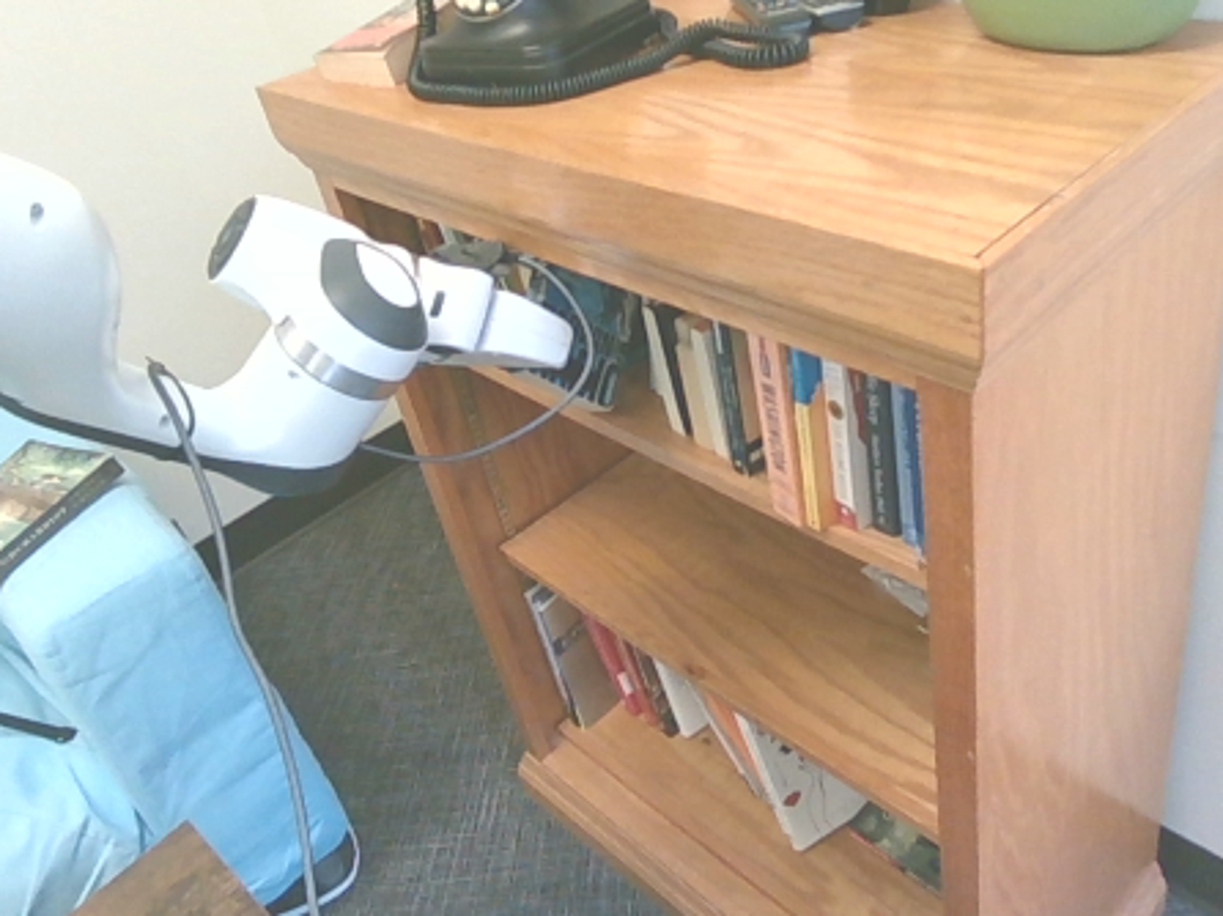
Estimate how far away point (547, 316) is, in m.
0.852
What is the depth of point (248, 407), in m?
0.734
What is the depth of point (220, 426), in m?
0.716
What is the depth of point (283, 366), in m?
0.723
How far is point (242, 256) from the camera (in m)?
0.739
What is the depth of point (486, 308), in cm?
82.4
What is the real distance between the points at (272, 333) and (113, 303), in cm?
15.7
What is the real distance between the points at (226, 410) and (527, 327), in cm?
22.4
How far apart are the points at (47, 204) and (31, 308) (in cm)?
5.3
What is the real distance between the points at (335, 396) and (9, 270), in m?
0.232
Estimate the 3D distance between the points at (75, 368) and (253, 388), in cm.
15.1
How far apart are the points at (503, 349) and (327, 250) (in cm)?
15.1
